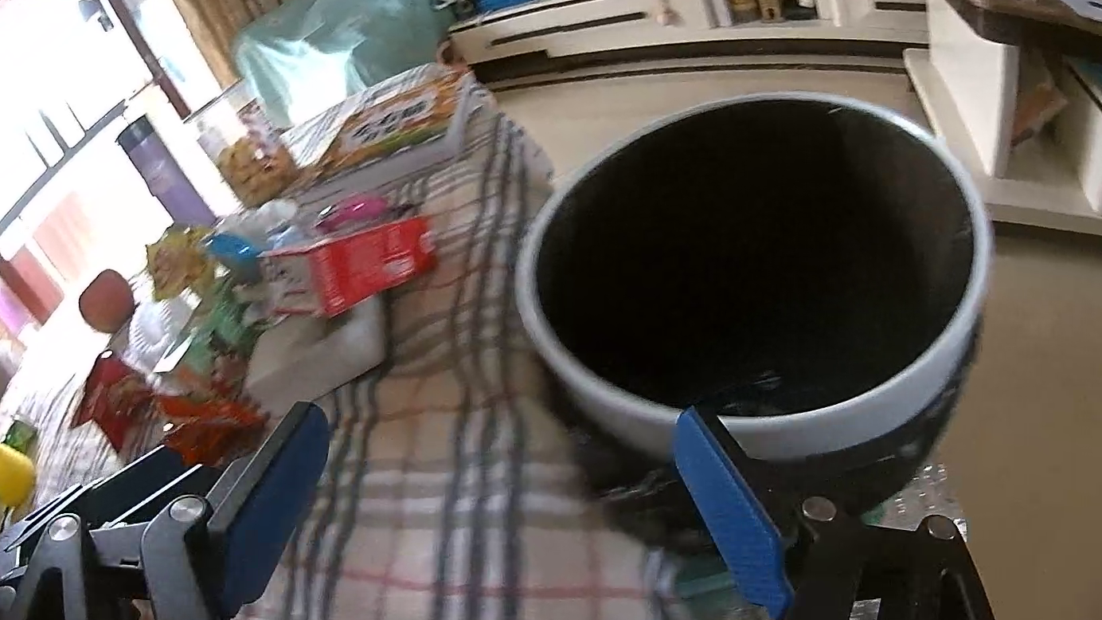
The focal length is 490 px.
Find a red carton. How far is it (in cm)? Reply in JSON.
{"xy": [330, 275], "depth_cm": 21.1}
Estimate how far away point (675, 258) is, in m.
0.277
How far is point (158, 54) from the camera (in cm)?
201.4
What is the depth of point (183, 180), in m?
0.584
